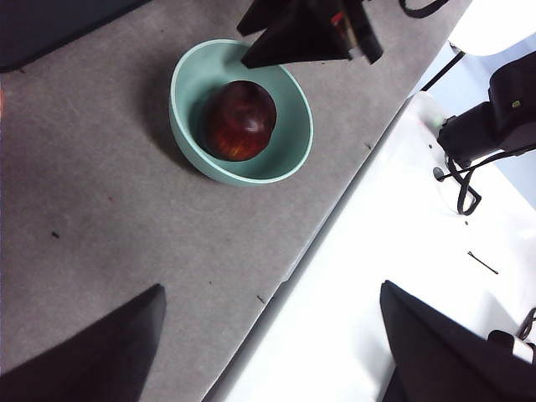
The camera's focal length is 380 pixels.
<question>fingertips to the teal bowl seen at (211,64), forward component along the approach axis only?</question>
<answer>23.0 cm</answer>
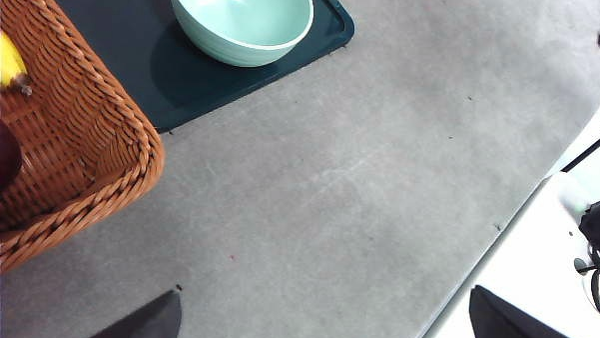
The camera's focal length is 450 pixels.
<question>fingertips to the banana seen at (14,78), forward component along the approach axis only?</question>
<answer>18.1 cm</answer>
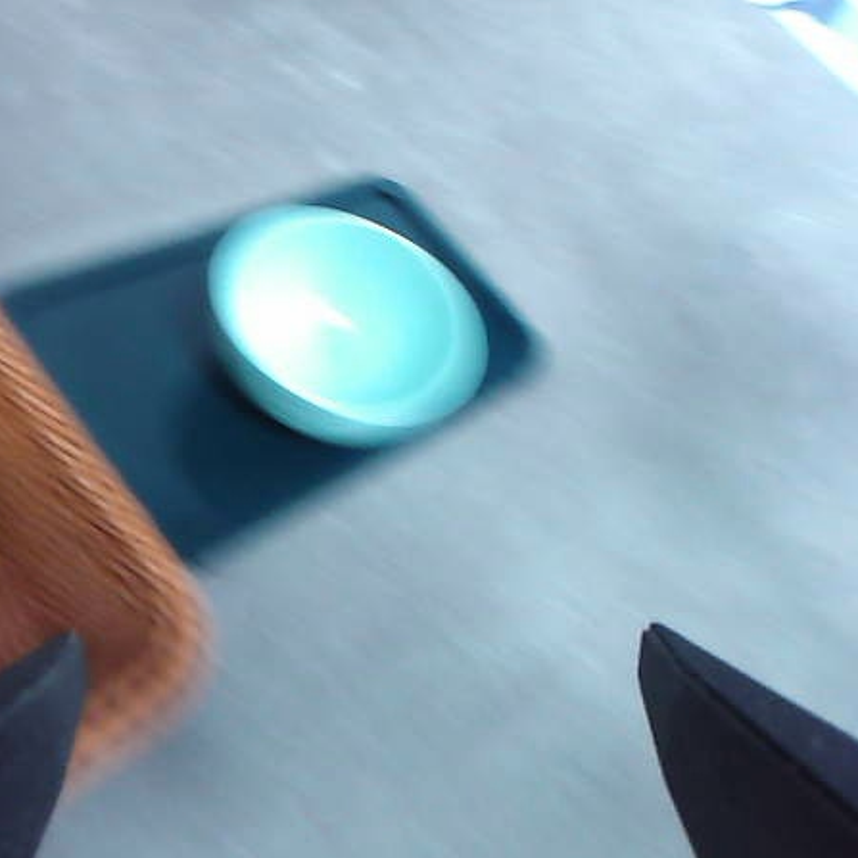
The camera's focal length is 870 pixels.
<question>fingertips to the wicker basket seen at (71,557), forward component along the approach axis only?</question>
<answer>17.3 cm</answer>
